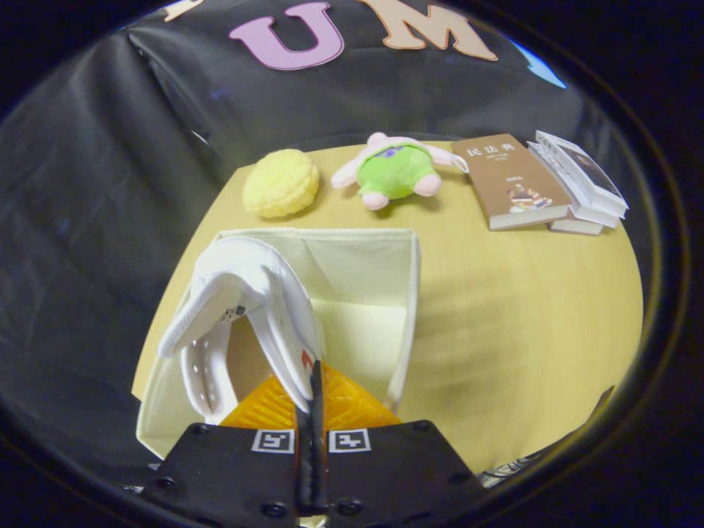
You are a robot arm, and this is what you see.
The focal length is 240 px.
From the viewpoint of this photo, the yellow ball at pixel (280, 183) is 41.1 centimetres away.
Weighing pixel (507, 257) against pixel (246, 187) for camera distance, the nearer is pixel (507, 257).
Pixel (161, 226) has a depth from the camera of 57.5 centimetres.
The z-distance from the camera to pixel (182, 159) is 58.6 centimetres.
Seen from the camera, pixel (346, 303) lies at a depth of 31.0 centimetres.
Between pixel (257, 424) and pixel (374, 185), the one more in the foreground is pixel (257, 424).
